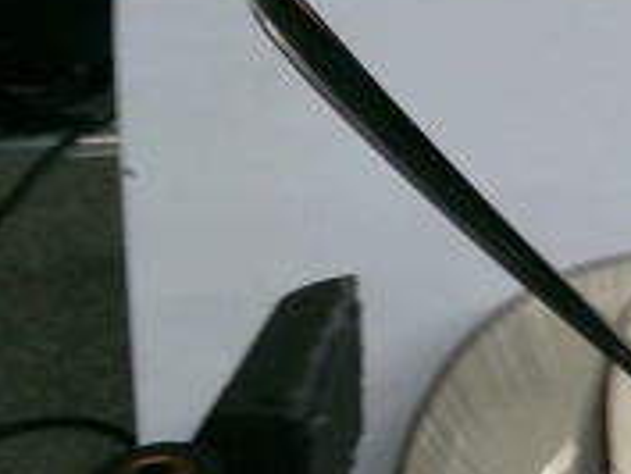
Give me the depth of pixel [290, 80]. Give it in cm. 30.6
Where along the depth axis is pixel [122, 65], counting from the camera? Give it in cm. 30.8
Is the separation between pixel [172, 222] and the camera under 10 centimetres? no
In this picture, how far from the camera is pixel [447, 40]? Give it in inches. 12.9
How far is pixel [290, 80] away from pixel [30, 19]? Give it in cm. 110.3
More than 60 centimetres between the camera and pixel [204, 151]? no
